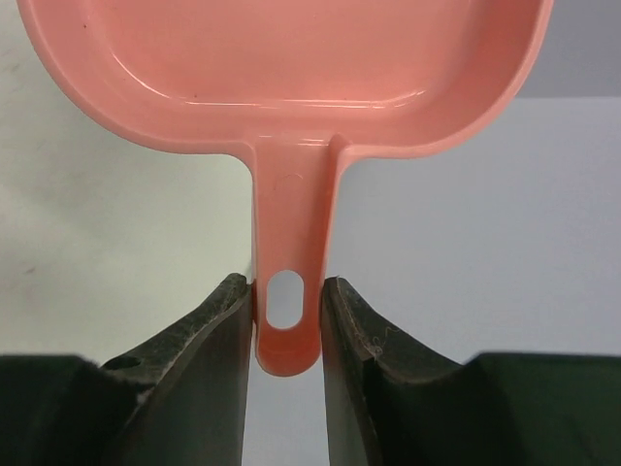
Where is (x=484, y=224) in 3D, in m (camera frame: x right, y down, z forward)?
(0.187, -0.009, 0.460)

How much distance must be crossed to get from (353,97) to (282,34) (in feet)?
0.098

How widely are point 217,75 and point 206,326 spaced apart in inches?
3.04

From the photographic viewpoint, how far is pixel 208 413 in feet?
0.228

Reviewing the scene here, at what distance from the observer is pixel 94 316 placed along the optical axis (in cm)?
40.2

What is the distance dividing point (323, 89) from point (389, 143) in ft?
0.097

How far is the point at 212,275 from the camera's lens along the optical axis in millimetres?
506

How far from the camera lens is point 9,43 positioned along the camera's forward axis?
31.4cm

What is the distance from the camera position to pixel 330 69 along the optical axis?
132 millimetres

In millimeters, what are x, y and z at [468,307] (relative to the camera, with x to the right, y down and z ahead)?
(157, 74, 425)

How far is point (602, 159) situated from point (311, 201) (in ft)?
1.399

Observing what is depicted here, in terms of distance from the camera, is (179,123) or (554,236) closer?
(179,123)

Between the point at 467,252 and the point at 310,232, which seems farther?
the point at 467,252

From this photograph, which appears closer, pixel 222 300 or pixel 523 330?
pixel 222 300

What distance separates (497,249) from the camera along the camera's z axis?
0.440m

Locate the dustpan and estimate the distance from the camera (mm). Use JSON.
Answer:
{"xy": [274, 58], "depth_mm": 128}

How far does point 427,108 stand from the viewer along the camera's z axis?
0.453 ft

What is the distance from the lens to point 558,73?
453 millimetres
